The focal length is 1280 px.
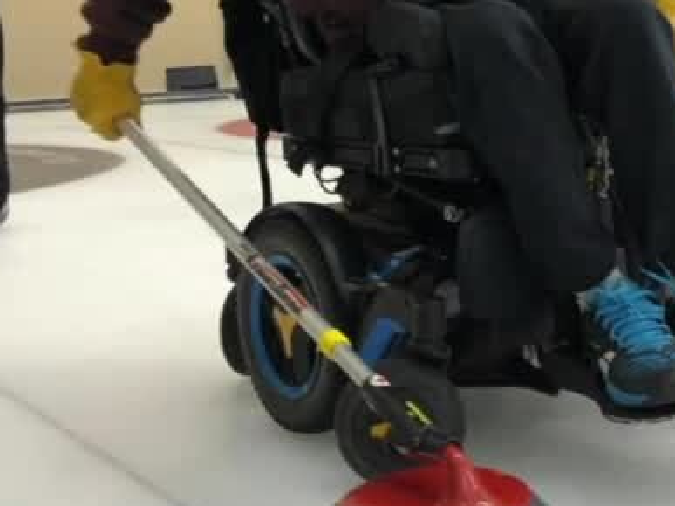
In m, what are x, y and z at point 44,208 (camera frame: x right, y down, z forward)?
(-0.70, -0.11, 3.33)

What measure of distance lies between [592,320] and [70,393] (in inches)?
30.5

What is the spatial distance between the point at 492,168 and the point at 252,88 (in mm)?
536

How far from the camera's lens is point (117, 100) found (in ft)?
5.47

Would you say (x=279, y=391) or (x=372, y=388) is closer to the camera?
(x=372, y=388)

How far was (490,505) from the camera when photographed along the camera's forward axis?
95 centimetres

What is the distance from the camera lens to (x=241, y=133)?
5.12 m

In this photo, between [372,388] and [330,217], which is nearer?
[372,388]

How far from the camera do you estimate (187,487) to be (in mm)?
1389

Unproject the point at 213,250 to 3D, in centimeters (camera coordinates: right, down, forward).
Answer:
(-24, -1, 272)

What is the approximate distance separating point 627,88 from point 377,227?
14.4 inches

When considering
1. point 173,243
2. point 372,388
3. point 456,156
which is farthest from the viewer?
point 173,243

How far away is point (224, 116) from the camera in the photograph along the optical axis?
6219mm

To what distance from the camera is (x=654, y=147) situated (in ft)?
4.13

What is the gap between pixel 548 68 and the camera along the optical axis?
1258 millimetres

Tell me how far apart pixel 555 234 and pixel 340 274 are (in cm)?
31

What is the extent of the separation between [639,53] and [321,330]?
416 millimetres

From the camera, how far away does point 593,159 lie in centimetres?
136

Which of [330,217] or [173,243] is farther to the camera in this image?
[173,243]

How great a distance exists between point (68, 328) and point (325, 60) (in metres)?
0.81

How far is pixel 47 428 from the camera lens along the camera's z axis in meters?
1.62

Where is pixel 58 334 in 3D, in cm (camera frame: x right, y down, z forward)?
(-41, 12, 208)

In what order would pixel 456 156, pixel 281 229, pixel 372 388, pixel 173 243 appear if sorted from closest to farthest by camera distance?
pixel 372 388
pixel 456 156
pixel 281 229
pixel 173 243
